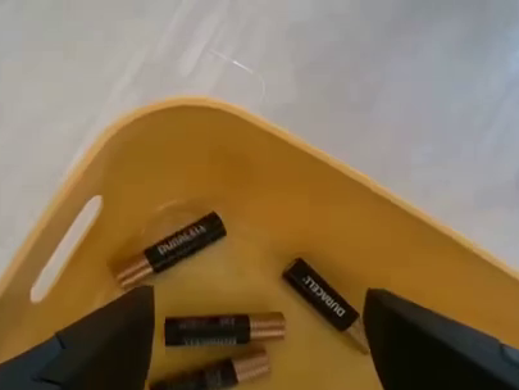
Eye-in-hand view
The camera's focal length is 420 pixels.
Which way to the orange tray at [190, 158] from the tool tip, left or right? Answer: Left
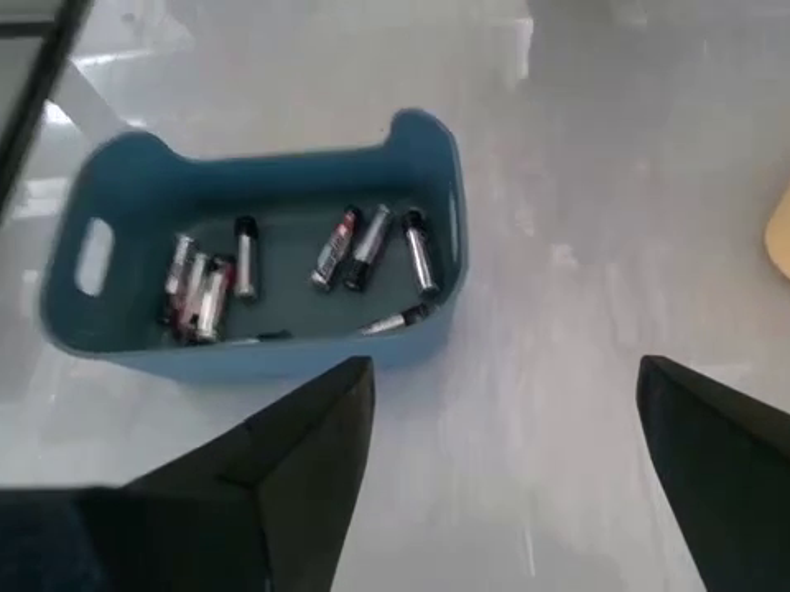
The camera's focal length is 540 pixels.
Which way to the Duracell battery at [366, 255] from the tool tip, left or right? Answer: Left
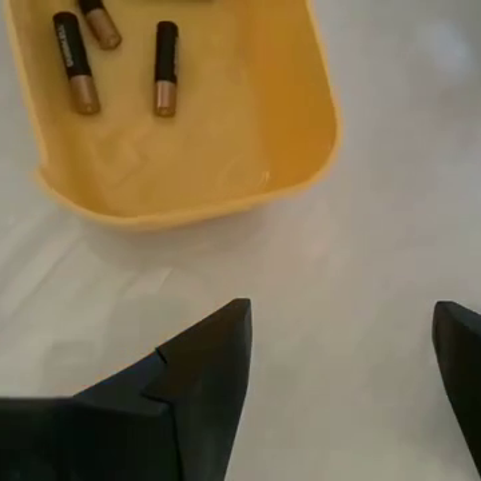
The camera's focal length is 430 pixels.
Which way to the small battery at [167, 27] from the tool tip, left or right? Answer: Left
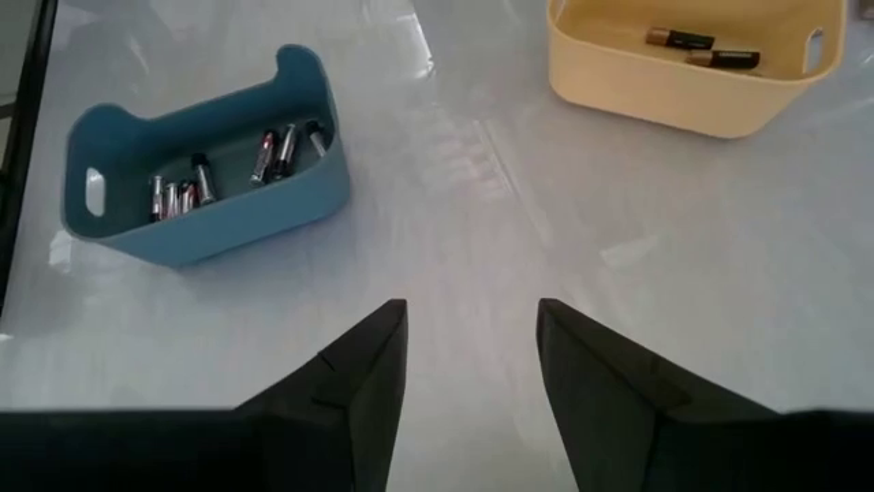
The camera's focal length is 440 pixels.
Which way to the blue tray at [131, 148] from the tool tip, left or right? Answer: Left
